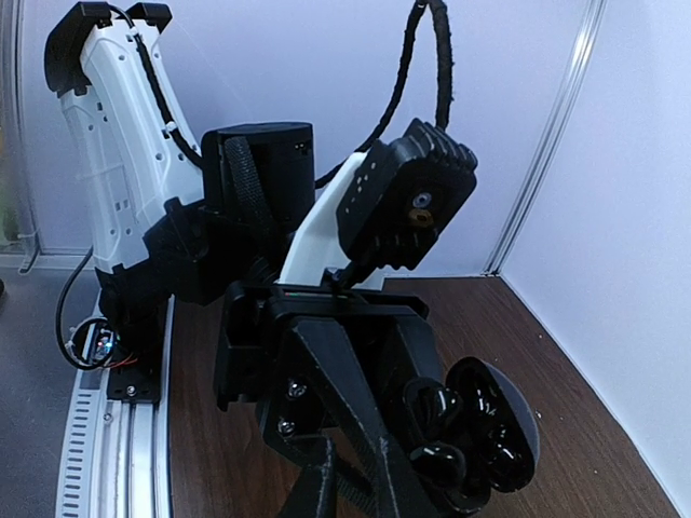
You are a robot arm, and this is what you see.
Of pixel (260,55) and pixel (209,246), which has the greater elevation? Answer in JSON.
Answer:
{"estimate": "pixel (260,55)"}
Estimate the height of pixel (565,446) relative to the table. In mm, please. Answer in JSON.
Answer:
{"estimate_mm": 0}
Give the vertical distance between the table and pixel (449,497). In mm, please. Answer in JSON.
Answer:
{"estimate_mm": 304}
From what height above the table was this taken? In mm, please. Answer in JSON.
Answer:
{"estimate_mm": 398}
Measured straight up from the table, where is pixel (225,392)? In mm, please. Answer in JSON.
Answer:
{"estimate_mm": 261}
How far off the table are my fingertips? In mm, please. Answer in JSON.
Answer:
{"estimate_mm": 305}
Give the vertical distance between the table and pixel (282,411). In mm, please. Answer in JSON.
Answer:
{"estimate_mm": 271}
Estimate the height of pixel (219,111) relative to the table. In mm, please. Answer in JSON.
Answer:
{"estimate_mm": 262}
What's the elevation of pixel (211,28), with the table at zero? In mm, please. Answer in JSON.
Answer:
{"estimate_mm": 388}
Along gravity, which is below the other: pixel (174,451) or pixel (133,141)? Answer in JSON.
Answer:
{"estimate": "pixel (174,451)"}
